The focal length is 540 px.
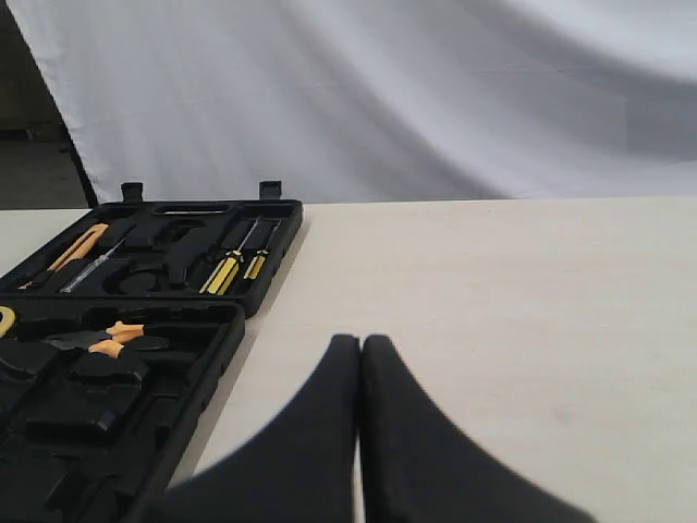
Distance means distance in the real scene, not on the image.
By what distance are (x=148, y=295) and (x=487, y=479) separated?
48.7 centimetres

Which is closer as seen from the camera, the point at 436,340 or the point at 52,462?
the point at 52,462

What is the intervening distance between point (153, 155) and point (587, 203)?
89.0 centimetres

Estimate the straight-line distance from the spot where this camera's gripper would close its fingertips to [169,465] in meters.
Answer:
0.27

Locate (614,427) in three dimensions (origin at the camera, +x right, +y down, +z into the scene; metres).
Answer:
(0.175, 0.122, 0.356)

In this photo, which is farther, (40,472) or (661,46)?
(661,46)

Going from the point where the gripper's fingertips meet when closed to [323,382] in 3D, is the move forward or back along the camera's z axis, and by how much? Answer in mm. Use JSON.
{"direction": "back", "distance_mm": 29}

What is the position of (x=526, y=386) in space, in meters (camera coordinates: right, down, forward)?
(0.131, 0.106, 0.396)

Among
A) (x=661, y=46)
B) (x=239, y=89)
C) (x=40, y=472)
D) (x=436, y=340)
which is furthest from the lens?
(x=239, y=89)

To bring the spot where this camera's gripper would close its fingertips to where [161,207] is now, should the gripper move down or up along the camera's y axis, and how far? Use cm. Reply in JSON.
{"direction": "up", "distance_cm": 7.7}

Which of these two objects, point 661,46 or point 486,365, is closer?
point 486,365

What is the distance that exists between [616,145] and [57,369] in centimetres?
83.5

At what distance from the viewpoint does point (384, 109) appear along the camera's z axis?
965 mm

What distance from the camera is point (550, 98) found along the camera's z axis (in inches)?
34.13

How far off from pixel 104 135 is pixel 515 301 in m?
1.02

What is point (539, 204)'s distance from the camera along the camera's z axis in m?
0.66

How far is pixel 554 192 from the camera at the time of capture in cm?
93.2

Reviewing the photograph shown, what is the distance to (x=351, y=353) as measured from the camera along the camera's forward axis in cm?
10.4

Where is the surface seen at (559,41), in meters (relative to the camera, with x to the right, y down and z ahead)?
(0.321, -0.303, 0.823)

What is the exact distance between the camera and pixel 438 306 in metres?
0.49

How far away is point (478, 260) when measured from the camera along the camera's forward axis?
0.56 meters

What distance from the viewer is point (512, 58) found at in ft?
2.81

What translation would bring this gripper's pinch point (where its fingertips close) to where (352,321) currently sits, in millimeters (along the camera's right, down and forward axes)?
(3, 39, 363)

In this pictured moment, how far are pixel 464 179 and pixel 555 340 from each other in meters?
0.57

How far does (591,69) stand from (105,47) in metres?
0.91

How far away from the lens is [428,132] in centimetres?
95.3

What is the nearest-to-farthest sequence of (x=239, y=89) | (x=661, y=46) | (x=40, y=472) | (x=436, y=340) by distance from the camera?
1. (x=40, y=472)
2. (x=436, y=340)
3. (x=661, y=46)
4. (x=239, y=89)
